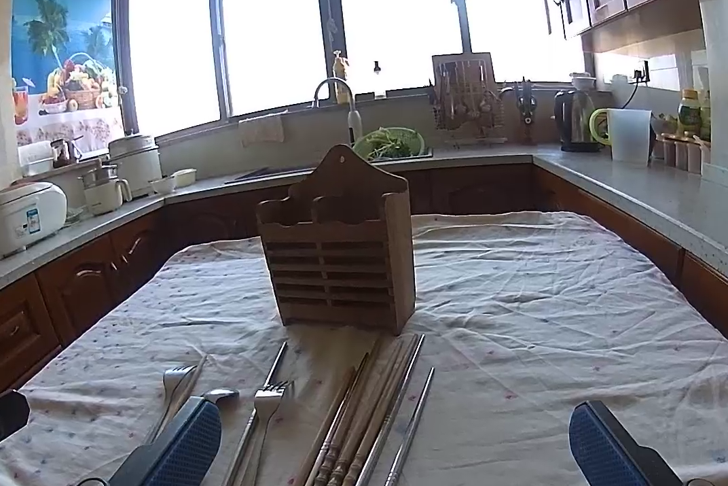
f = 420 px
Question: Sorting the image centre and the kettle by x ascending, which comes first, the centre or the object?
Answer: the centre

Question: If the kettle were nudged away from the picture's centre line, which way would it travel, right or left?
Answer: right

